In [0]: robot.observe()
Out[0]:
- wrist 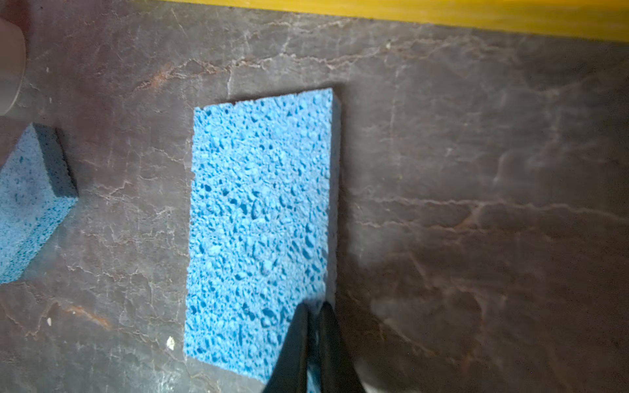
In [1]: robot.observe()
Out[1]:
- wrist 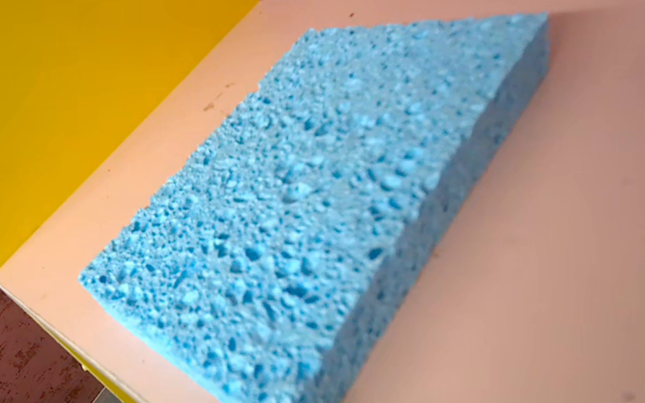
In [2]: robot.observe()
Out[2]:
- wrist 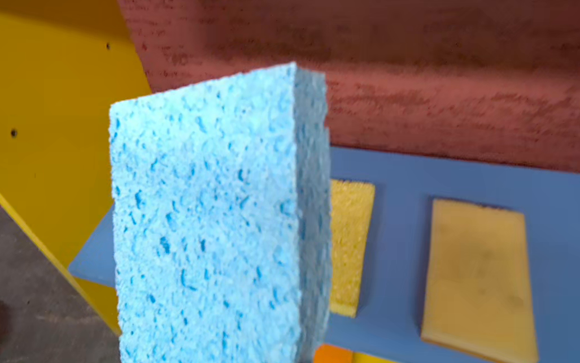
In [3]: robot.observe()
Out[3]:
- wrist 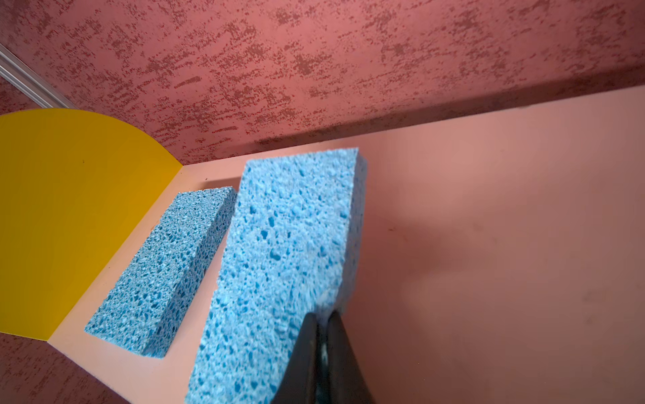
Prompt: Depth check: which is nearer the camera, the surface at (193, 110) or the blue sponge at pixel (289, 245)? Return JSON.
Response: {"estimate": "blue sponge at pixel (289, 245)"}

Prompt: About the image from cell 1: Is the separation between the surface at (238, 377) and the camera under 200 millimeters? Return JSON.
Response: {"estimate": true}

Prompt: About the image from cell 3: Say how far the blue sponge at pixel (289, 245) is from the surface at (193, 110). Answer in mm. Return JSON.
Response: {"estimate_mm": 400}

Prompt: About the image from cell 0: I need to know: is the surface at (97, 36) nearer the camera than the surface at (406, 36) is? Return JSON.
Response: {"estimate": false}

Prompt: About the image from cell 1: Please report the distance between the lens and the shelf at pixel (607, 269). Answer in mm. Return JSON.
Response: {"estimate_mm": 102}

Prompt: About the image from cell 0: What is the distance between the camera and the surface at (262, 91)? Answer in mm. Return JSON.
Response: {"estimate_mm": 122}

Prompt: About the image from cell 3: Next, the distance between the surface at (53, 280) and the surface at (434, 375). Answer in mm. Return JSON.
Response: {"estimate_mm": 303}

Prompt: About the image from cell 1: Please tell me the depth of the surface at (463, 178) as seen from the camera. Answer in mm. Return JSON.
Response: {"estimate_mm": 117}

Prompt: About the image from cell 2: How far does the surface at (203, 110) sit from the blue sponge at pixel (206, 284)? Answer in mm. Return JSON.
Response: {"estimate_mm": 41}

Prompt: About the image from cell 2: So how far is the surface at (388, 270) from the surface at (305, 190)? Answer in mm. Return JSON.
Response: {"estimate_mm": 259}

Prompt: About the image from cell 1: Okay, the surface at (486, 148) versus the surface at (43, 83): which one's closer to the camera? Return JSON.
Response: {"estimate": "surface at (486, 148)"}

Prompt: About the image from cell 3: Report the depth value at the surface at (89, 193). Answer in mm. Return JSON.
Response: {"estimate_mm": 225}

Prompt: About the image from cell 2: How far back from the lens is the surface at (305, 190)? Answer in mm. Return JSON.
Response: {"estimate_mm": 86}

